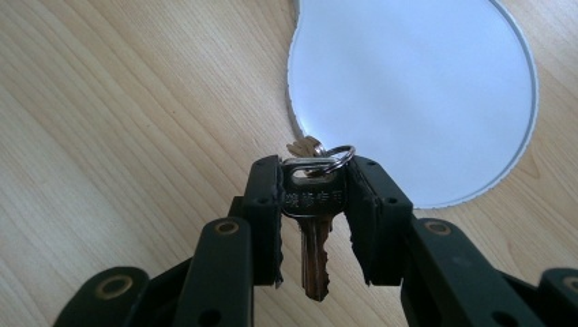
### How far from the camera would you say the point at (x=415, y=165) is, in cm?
18.8cm

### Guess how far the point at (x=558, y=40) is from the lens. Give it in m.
0.218m

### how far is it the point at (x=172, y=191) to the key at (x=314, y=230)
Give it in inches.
4.7in

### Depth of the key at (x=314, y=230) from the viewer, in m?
0.100m

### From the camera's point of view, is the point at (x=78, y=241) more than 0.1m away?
yep

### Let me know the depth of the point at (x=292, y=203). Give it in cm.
10.0cm

